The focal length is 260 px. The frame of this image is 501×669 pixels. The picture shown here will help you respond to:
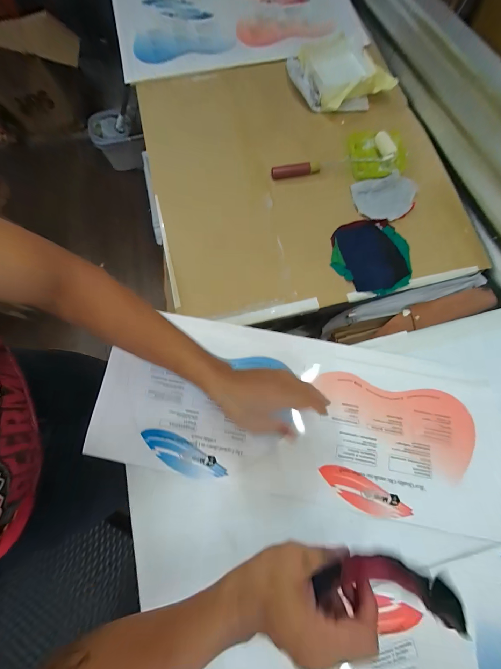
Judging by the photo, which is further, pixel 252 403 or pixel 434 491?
pixel 434 491

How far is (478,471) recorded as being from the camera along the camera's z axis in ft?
1.44

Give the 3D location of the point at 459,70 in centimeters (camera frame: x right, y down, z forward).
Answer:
(46.6, -58.2, 57.0)

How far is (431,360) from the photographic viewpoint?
488mm

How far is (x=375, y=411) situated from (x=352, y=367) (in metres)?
0.09

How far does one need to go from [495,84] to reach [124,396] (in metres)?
0.95

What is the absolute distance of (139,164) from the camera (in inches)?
56.48

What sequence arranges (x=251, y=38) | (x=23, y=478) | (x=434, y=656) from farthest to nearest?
(x=251, y=38) > (x=434, y=656) > (x=23, y=478)

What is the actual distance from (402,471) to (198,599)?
0.36 meters

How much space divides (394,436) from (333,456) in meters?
0.12

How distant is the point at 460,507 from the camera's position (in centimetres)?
42.2

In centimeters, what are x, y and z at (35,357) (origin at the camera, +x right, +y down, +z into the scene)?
(-44.1, 4.9, 56.1)

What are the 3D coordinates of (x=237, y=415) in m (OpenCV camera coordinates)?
(-0.015, 0.104, 0.338)

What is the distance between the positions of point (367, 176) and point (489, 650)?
894 mm

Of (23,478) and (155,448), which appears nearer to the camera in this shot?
(23,478)

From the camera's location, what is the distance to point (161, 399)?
1.553 ft

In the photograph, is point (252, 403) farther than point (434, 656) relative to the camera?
No

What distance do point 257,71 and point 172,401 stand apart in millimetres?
959

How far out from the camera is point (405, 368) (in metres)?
0.48

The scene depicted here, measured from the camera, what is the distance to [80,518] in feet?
2.41

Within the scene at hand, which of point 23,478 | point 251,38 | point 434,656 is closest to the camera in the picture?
point 23,478

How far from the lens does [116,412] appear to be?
0.47 meters

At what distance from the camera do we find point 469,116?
582mm
